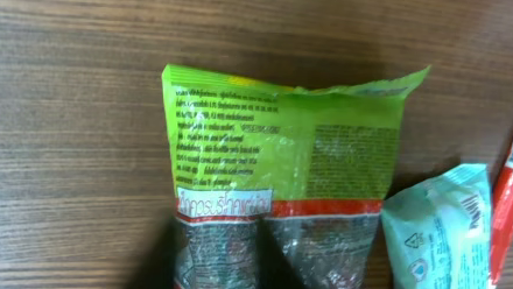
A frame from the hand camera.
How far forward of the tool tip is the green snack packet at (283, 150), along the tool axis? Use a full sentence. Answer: Moving straight along its axis, the tool tip reaches the level of the green snack packet at (283, 150) after 79 mm.
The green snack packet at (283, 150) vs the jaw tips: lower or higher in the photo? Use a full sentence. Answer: The green snack packet at (283, 150) is higher in the photo.
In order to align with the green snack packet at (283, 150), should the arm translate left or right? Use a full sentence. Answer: Horizontally, the green snack packet at (283, 150) is offset from the gripper to the right.
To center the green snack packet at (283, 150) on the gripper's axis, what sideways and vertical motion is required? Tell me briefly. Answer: You'd move 32 mm right and 31 mm down.
